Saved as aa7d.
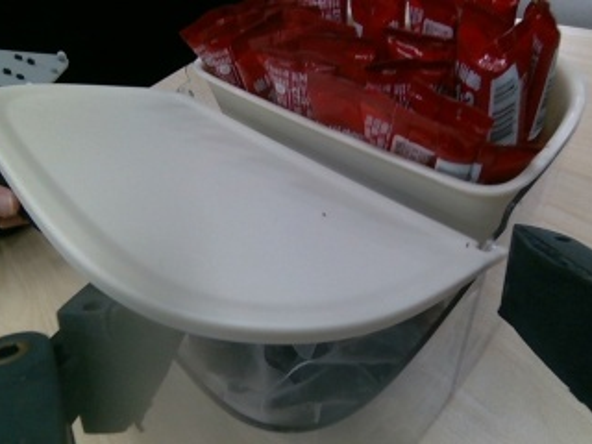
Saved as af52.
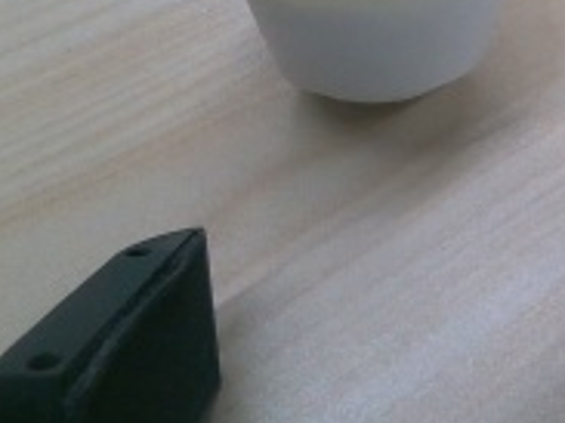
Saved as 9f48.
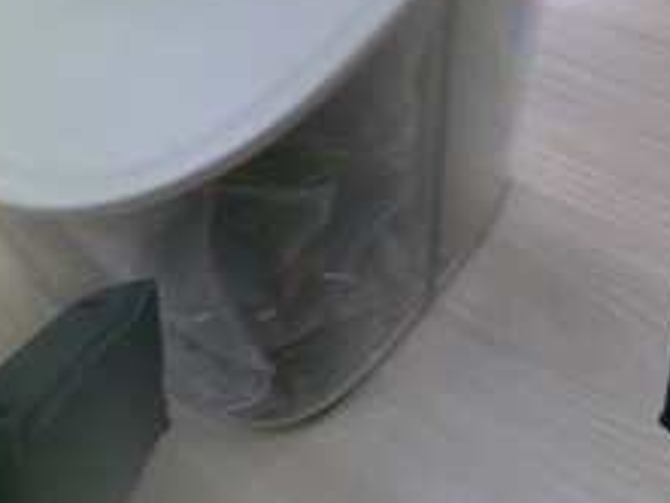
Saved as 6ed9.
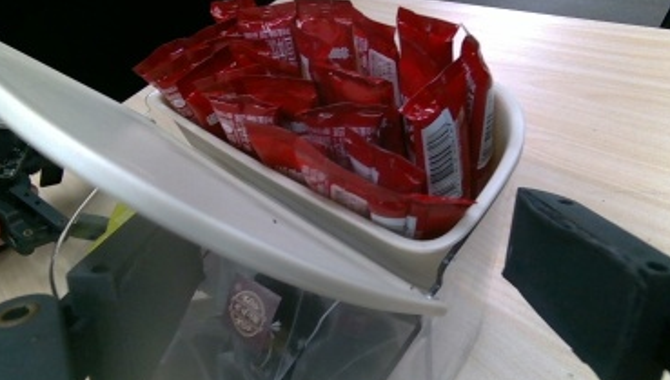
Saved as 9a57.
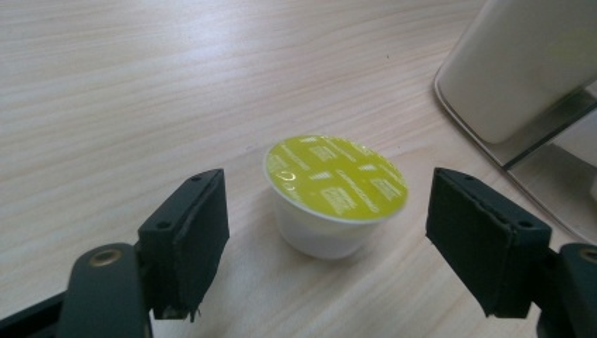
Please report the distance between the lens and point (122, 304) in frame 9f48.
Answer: 0.09 metres from the camera.
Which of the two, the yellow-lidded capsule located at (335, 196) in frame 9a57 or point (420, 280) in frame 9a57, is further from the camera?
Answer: The farther one is point (420, 280) in frame 9a57.
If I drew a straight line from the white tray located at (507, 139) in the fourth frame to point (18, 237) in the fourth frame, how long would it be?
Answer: About 0.31 metres.
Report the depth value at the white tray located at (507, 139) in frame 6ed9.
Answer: I'd say 0.12 metres.
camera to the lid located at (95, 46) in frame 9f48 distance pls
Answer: 0.13 metres.
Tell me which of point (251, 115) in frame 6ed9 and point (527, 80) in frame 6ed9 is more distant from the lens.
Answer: Point (527, 80) in frame 6ed9, it's more distant.
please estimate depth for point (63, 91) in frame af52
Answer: Approximately 0.14 metres.
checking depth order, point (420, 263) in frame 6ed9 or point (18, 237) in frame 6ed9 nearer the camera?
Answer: Point (420, 263) in frame 6ed9 is closer.
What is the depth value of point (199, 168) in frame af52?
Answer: Approximately 0.13 metres.
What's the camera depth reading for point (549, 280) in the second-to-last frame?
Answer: It's about 0.08 metres away.
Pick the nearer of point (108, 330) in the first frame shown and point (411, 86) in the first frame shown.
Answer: Pretty sure it's point (108, 330) in the first frame shown.
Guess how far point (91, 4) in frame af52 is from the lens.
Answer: It's 0.16 metres away.
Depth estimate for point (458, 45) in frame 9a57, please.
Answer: Depth: 0.19 metres.
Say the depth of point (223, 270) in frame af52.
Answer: 0.12 metres, roughly.
